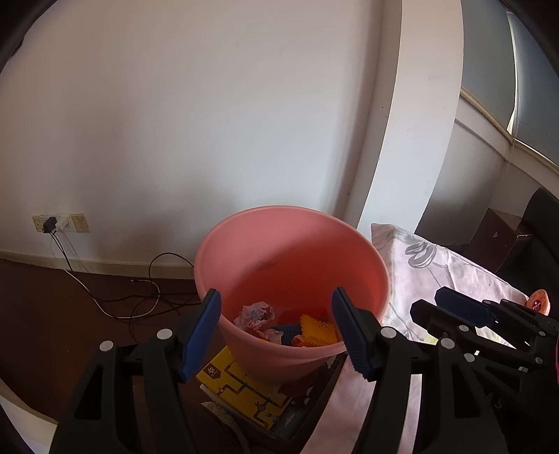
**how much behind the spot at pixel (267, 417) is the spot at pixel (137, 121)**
Roughly 18.3 cm.

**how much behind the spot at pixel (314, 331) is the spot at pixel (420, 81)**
Roughly 7.4 cm.

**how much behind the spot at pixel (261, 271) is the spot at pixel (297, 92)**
Roughly 10.9 cm.

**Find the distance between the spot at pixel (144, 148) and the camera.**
Roughly 49.8 cm.

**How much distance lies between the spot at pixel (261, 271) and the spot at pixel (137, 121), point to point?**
Roughly 53.5 cm.

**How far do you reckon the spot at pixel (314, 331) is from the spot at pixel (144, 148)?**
Roughly 62.8 cm.

